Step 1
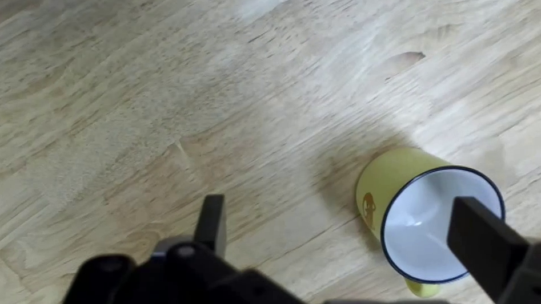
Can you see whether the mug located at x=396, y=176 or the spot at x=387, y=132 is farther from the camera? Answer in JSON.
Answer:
{"value": "spot at x=387, y=132"}
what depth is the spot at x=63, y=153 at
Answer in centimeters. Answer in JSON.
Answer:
{"value_cm": 35.9}
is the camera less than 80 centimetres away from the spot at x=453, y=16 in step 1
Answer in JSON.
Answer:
{"value": true}
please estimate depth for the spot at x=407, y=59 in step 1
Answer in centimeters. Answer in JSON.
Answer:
{"value_cm": 37.0}
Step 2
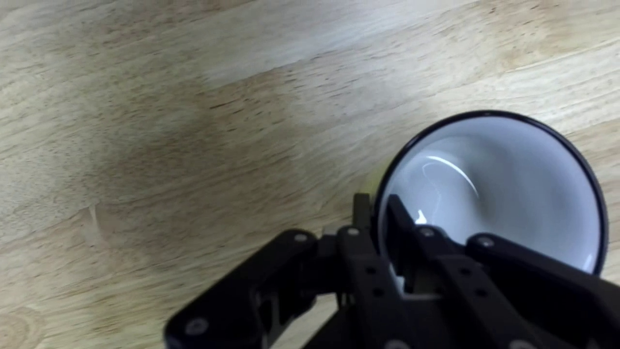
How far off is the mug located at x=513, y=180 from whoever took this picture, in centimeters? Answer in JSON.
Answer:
{"value_cm": 18.4}
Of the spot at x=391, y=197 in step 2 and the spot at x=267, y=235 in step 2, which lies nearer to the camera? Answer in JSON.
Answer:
{"value": "spot at x=391, y=197 in step 2"}
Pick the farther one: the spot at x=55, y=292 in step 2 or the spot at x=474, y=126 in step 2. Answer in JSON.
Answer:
{"value": "spot at x=55, y=292 in step 2"}
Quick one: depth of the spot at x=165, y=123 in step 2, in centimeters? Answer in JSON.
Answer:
{"value_cm": 24.5}
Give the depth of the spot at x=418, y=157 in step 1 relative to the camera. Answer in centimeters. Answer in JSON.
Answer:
{"value_cm": 34.2}
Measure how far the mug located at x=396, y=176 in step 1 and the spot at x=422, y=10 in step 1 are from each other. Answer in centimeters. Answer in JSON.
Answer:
{"value_cm": 14.7}
